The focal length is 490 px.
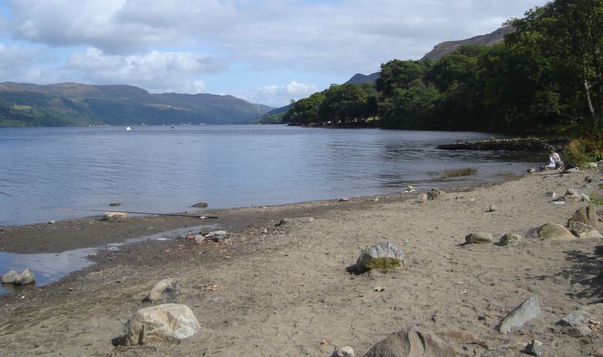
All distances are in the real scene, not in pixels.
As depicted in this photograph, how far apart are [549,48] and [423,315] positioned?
104 feet

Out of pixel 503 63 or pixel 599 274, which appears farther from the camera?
pixel 503 63

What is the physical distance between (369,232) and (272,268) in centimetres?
329

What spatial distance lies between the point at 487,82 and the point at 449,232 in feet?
247

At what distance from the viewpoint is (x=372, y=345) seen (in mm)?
5605

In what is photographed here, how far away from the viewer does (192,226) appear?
49.6 ft

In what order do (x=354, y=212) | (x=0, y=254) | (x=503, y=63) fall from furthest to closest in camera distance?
(x=503, y=63) > (x=354, y=212) > (x=0, y=254)

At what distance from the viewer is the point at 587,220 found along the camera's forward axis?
31.5ft

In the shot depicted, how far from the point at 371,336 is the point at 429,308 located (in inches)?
43.2

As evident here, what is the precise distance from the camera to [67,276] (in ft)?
33.8

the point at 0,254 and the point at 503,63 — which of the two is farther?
the point at 503,63

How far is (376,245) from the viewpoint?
849 cm

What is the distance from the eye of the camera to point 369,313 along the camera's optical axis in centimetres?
659

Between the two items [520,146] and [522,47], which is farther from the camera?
[520,146]

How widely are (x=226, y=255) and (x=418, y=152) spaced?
3655 centimetres

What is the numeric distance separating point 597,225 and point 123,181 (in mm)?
24062

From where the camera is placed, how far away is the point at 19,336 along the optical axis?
7.07 m

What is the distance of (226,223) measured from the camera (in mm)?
15297

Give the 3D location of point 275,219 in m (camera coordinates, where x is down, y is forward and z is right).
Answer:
(1.31, 15.61, -0.85)

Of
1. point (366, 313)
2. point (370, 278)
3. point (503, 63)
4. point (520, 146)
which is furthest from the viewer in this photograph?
point (503, 63)

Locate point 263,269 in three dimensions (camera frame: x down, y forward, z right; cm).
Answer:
(174, 930, -72)

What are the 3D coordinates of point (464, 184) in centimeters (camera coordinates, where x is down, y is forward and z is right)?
(30, 2456, 823)

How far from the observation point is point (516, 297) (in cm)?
657
